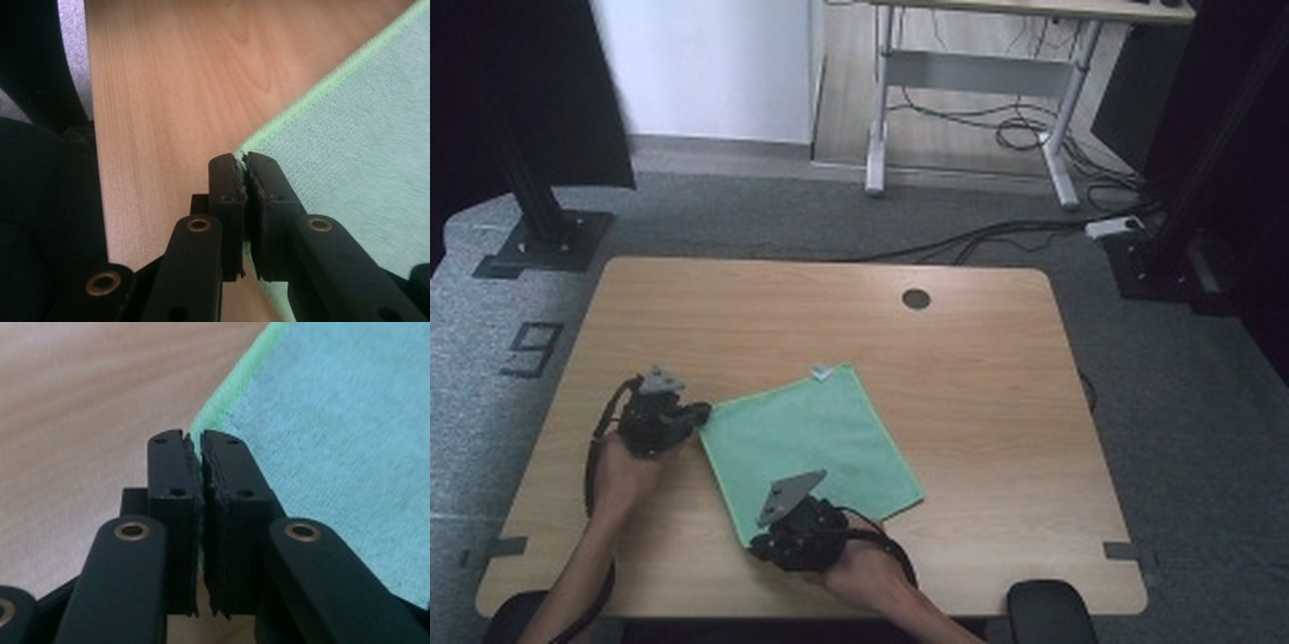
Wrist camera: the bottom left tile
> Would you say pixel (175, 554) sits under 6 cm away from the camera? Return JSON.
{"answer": false}
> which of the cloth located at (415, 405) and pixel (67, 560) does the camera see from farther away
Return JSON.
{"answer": "cloth located at (415, 405)"}
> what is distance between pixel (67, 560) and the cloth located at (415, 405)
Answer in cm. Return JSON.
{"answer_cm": 14.0}
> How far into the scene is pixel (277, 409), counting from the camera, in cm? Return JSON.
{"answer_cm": 16.0}
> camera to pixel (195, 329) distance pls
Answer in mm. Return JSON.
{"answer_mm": 174}
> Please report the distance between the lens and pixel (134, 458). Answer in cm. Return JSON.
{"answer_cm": 14.1}
